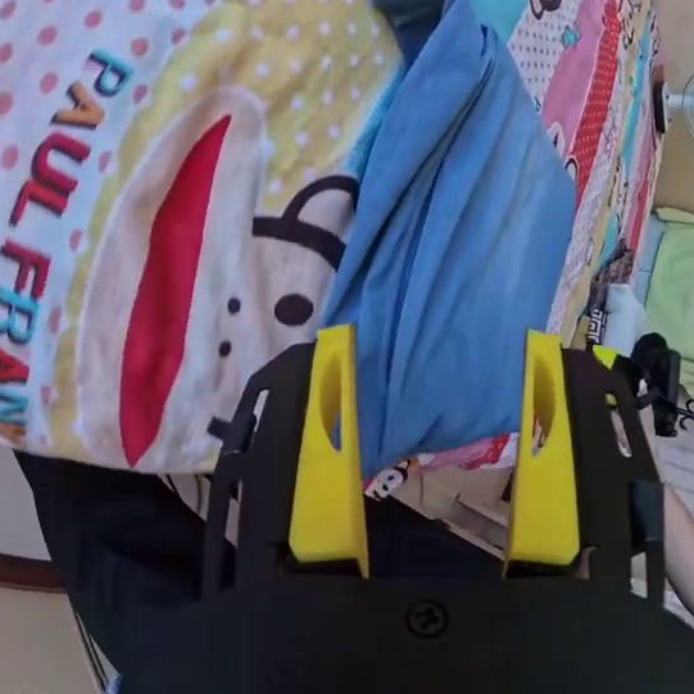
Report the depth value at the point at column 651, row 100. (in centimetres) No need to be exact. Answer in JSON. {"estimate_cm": 70}
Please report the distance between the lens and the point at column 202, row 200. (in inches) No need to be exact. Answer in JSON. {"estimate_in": 6}
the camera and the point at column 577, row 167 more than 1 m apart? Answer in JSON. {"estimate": false}
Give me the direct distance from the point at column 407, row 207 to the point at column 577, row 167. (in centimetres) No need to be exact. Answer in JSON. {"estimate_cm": 42}
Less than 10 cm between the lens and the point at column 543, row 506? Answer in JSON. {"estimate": true}
